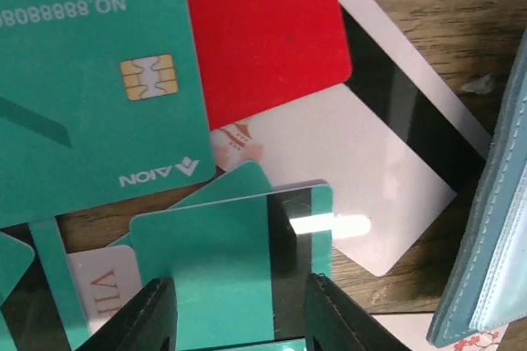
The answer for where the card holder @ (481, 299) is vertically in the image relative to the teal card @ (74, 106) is down.
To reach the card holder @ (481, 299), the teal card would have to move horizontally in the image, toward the right.
